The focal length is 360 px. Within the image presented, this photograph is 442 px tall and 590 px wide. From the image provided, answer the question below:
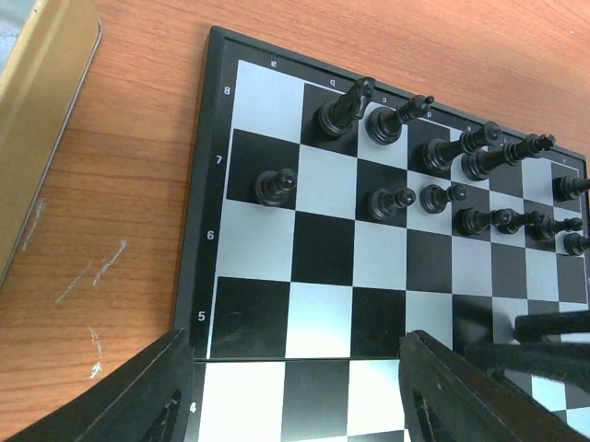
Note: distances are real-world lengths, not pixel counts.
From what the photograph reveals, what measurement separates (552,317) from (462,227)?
0.07 metres

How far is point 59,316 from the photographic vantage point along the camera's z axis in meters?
0.13

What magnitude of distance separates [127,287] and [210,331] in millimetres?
38

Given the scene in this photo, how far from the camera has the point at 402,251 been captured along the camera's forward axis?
0.599 ft

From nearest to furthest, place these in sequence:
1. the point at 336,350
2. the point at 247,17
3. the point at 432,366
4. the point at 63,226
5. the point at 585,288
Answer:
the point at 432,366, the point at 63,226, the point at 336,350, the point at 247,17, the point at 585,288

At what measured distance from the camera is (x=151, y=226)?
15.1 cm

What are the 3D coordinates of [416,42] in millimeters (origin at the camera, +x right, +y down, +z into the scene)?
(81, -116, 232)

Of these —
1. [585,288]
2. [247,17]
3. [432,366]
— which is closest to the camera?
[432,366]

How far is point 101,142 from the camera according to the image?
14.8 centimetres

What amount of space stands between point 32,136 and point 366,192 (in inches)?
5.39

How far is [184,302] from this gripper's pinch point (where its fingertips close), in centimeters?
6.0

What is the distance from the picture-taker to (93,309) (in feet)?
0.45

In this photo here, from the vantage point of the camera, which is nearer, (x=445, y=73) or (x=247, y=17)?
(x=247, y=17)

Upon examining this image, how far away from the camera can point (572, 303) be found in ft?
0.77

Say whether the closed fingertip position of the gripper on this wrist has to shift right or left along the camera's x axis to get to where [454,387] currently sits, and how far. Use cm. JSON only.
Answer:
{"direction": "right", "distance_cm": 2.9}

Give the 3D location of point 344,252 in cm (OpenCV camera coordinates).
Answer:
(2.4, 1.4, 16.9)

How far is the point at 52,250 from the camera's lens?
0.444 feet

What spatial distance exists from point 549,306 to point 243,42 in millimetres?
237

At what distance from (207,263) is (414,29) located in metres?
0.20

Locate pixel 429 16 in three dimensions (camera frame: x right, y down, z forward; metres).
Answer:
(0.092, -0.139, 0.240)

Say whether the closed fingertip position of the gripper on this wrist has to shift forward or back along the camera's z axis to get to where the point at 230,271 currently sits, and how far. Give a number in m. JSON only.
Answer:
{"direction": "forward", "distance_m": 0.051}

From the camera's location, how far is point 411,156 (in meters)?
0.20

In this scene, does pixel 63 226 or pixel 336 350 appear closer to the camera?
pixel 63 226

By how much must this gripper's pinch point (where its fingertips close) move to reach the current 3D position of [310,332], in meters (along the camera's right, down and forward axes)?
(0.007, 0.013, 0.061)

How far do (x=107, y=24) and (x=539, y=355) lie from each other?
0.749 ft

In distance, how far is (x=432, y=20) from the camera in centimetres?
24.2

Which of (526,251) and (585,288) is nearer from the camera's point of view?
(526,251)
